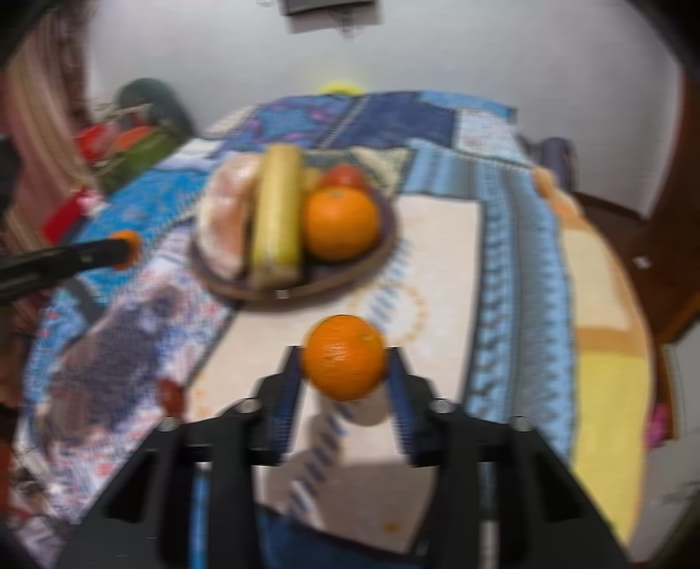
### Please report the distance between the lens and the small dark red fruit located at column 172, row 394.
The small dark red fruit located at column 172, row 394 is at a depth of 14.1 cm.

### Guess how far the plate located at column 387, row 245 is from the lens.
The distance from the camera to the plate located at column 387, row 245 is 20.2 cm.

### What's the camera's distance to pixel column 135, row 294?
Pixel column 135, row 294 lies at roughly 22.2 cm from the camera.

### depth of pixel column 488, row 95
The distance from the camera to pixel column 488, row 95 is 87.7 cm.

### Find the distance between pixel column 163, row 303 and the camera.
The depth of pixel column 163, row 303 is 20.9 cm.

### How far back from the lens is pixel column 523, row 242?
Relative to the camera, pixel column 523, row 242 sits at a depth of 20.0 cm.

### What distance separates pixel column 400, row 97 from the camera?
The estimated depth of pixel column 400, row 97 from the camera is 43.6 cm.

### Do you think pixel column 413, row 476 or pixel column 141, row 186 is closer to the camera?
Pixel column 413, row 476 and pixel column 141, row 186 differ in depth, and the closer of them is pixel column 413, row 476.

